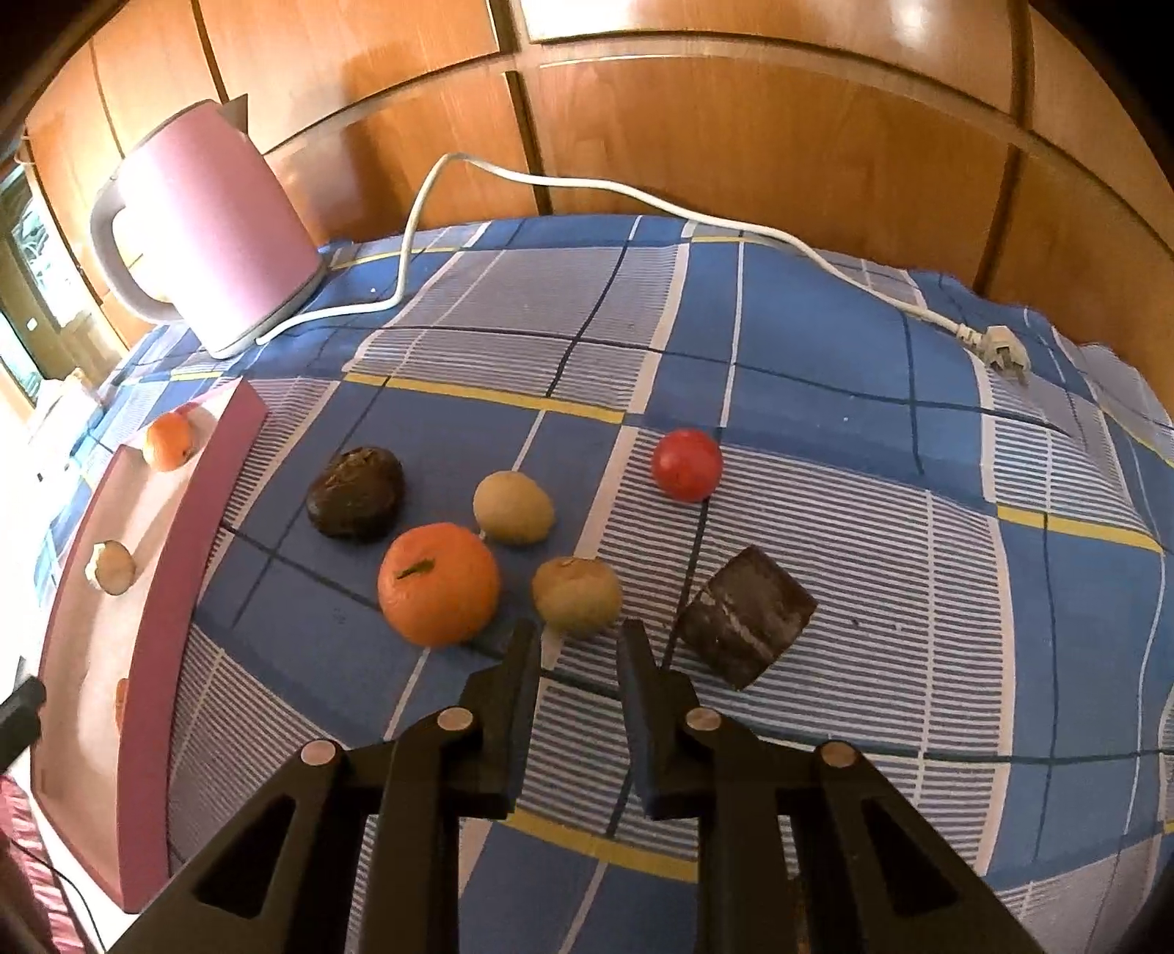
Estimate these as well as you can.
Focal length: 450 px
- Sweeping your eyes across from the left edge, would the blue checked cloth at 927,671 be seen after or before the midpoint?
- After
- To set a block down between the shiny red tomato at 687,459 and the dark fuzzy fruit at 352,501 in the image, which side of the shiny red tomato at 687,459 should it go on, right or left?
- Left
- To stop the shiny red tomato at 687,459 from being pushed sideways into the dark fuzzy fruit at 352,501, which side of the shiny red tomato at 687,459 should a stopper go on, left or right, as the camera sees it?
- Left
